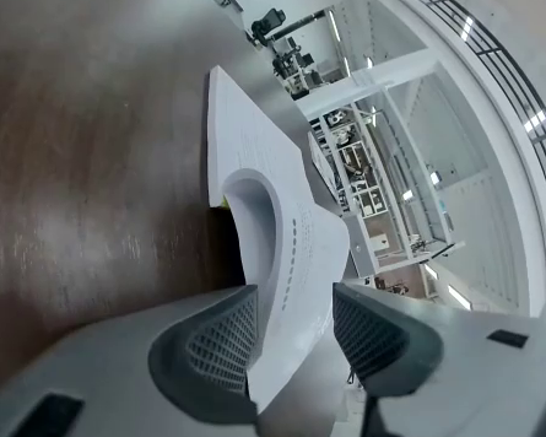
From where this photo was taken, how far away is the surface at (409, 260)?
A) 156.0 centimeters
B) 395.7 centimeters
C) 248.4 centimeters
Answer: A
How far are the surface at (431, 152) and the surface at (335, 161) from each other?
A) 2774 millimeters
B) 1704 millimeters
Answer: A
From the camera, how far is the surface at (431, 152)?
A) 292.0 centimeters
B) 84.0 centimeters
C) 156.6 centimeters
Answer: A
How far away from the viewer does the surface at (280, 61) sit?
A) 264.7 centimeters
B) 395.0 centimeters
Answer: B
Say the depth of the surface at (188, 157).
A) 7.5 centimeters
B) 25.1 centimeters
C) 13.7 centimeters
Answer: C
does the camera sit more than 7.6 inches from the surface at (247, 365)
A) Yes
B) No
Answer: B
